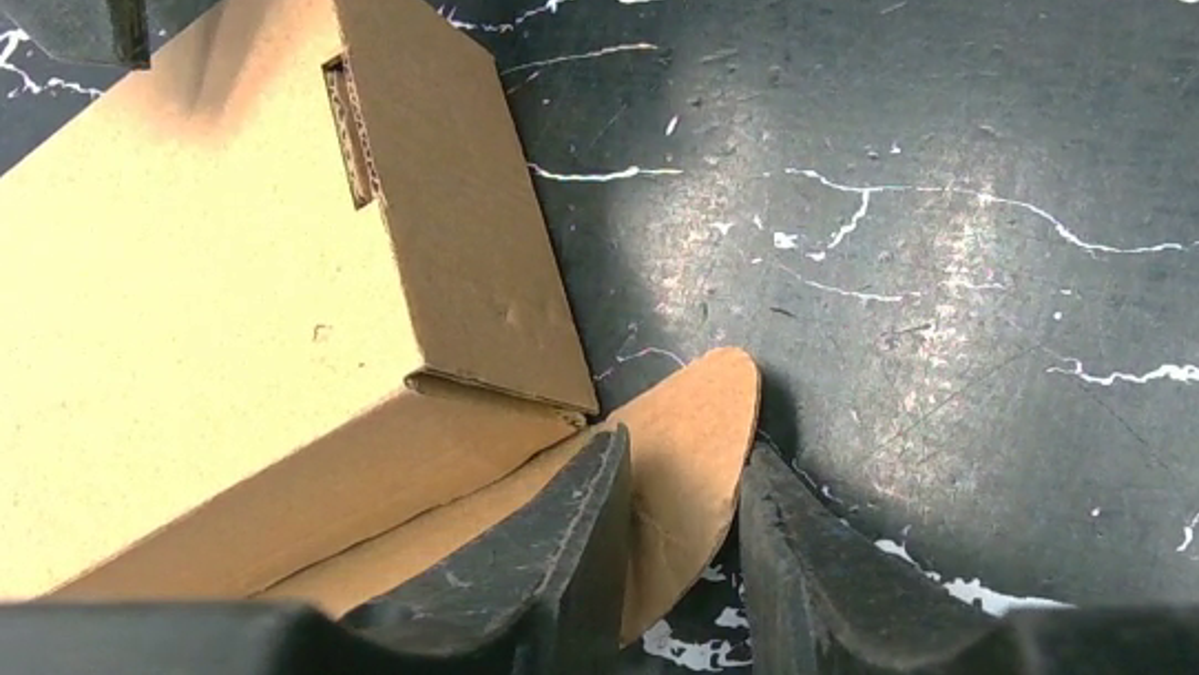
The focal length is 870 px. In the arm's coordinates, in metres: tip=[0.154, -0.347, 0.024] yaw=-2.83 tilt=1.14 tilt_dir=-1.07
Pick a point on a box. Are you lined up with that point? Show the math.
Box: at (288, 330)
Spot straight below the gripper: (681, 463)
Error right in the image ≈ -0.049 m
Error up in the image ≈ 0.018 m
Image right, in the arm's axes = (cos(yaw), sin(yaw)) = (cos(-2.83), sin(-2.83)) = (-0.952, -0.307)
Image up, in the arm's axes = (-sin(yaw), cos(yaw)) = (0.307, -0.952)
Move = error right × image right + error up × image up = -0.049 × (-0.952, -0.307) + 0.018 × (0.307, -0.952) = (0.052, -0.002) m
New position = tip + move = (0.154, -0.347) + (0.052, -0.002) = (0.206, -0.349) m
Length of the move = √(0.052² + (-0.002)²) = 0.052 m
Lined up (within 0.02 m)? 0.052 ≥ 0.02, so no
